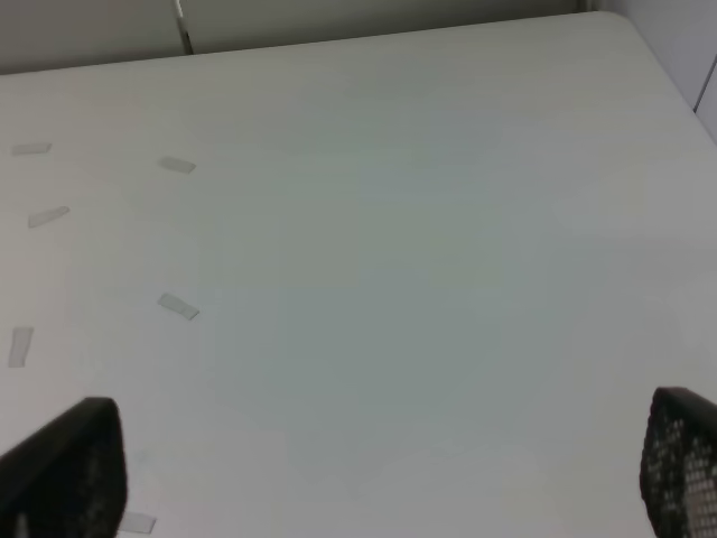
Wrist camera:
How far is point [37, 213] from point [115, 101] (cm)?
They're about 14.7cm apart.

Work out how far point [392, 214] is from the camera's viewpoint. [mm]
Point [392, 214] sits about 521mm away.

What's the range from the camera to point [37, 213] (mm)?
Looks like 536mm.

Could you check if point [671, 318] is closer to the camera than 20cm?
Nope.

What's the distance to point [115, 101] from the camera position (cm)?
It's roughly 62.9cm from the lens.

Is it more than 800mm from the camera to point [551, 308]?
Nope.

